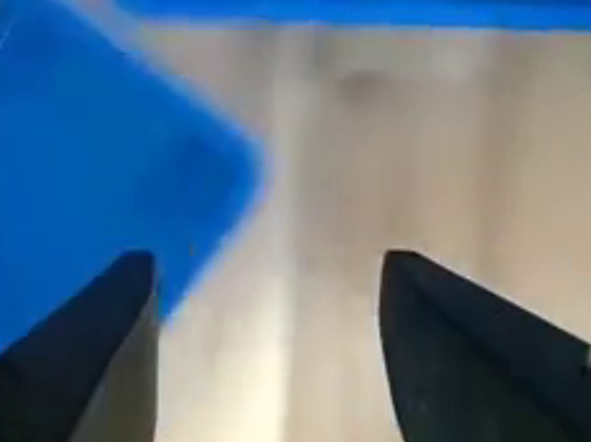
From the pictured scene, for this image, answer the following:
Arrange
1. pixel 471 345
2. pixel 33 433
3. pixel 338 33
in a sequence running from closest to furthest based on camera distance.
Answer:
pixel 33 433 < pixel 471 345 < pixel 338 33

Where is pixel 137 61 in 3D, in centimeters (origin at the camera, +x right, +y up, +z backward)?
(-3.5, 3.5, -17.5)

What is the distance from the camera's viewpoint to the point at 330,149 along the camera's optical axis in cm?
21.8

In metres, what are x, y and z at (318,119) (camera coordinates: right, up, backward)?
(0.005, 0.028, -0.218)

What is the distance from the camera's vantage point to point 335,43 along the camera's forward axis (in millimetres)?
216

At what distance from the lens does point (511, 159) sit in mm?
210

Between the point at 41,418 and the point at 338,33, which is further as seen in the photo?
the point at 338,33

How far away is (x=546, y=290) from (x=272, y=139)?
79 millimetres

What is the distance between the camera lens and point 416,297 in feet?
0.306

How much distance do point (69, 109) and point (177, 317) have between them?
0.068m

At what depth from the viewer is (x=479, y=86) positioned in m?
0.210

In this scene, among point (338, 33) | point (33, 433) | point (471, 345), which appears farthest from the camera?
point (338, 33)

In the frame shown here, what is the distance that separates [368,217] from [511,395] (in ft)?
0.474

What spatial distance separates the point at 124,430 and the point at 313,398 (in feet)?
0.492

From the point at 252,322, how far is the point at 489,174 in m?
0.073

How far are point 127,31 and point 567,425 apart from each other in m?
0.189

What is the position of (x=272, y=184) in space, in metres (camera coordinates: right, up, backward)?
(-0.007, 0.010, -0.222)

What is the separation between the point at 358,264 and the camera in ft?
0.719

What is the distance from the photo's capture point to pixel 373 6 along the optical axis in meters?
0.159

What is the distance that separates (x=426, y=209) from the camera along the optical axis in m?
0.215

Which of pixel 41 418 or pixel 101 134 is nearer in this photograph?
pixel 41 418

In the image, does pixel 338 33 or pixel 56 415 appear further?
pixel 338 33

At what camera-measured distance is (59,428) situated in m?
0.060
